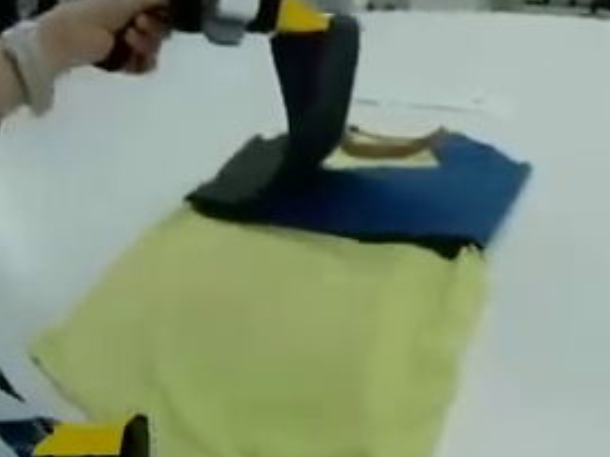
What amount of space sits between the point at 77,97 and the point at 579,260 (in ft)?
4.258

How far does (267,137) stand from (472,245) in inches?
14.21

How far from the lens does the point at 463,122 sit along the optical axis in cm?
55.4

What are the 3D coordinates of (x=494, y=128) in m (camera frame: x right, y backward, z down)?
(0.220, -0.519, -0.119)

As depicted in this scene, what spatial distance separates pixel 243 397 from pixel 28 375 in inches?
8.89

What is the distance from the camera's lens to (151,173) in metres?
0.633

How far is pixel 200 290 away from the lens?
401mm

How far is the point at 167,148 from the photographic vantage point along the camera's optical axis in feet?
2.264

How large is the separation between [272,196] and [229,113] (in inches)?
12.28

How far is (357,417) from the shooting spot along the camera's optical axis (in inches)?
10.42

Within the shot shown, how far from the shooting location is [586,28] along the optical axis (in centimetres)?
82.1

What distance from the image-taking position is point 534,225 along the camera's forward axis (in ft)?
1.204

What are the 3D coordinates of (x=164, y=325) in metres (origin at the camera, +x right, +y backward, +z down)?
(-0.118, -0.375, 0.079)

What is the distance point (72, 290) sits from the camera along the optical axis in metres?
0.453

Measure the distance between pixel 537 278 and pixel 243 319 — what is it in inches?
8.81

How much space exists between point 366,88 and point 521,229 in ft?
1.365

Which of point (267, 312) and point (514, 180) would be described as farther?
point (514, 180)

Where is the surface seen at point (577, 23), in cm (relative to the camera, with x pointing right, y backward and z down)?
(58.1, -85.3, -46.3)

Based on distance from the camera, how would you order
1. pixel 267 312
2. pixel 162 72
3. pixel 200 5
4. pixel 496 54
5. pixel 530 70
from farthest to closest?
pixel 162 72 → pixel 496 54 → pixel 530 70 → pixel 267 312 → pixel 200 5

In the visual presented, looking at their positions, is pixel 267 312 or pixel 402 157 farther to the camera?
pixel 402 157

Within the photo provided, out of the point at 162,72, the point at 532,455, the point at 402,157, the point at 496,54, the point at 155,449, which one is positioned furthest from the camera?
the point at 162,72

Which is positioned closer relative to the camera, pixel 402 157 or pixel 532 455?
pixel 532 455

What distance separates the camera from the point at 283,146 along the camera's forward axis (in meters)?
0.589
